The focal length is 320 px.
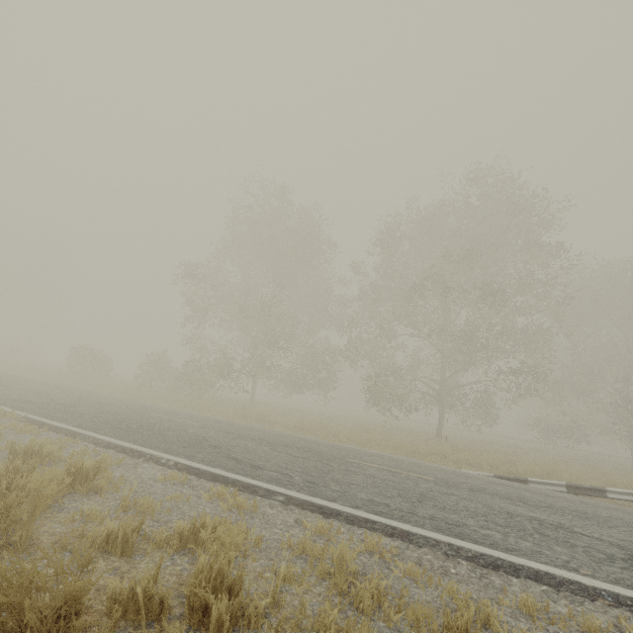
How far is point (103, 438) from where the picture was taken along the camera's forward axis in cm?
714

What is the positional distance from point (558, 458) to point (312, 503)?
22.1m

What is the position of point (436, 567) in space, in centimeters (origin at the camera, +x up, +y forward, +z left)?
(-314, 396, -150)

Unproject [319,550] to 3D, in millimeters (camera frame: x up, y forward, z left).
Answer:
(-2899, 3922, -43)

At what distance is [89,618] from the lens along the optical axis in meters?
2.37

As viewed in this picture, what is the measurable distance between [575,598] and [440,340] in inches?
610

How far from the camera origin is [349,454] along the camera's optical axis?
31.6 ft

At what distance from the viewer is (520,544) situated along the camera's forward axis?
4.67 m

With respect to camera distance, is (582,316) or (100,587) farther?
(582,316)

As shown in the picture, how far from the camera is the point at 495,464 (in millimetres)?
14055

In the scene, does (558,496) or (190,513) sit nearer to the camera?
(190,513)

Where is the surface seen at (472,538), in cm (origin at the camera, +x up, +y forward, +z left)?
(-326, 464, -229)

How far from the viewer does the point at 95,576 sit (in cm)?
280

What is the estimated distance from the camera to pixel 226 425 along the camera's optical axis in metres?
11.6

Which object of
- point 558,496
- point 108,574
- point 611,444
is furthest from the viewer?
point 611,444

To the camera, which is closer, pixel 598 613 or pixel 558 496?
pixel 598 613

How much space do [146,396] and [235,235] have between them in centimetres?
1444

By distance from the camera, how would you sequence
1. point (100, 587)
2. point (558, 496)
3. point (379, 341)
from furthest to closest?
point (379, 341) > point (558, 496) > point (100, 587)

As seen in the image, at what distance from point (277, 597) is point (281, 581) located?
0.27m

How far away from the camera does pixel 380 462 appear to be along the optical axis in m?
9.12

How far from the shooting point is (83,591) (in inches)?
83.9
